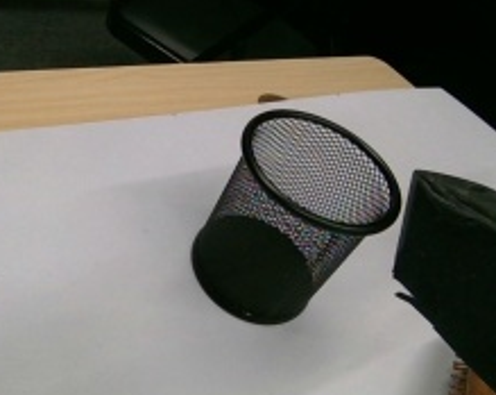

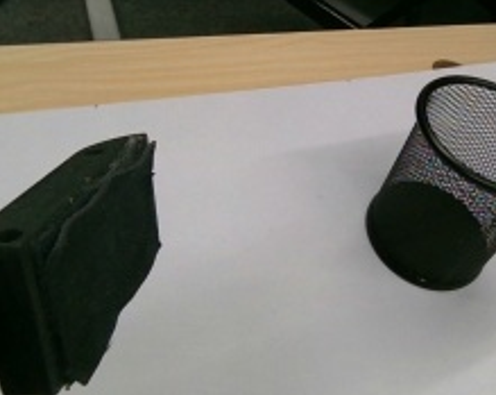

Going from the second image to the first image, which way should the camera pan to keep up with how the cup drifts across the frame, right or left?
left
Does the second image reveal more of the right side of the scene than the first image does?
no
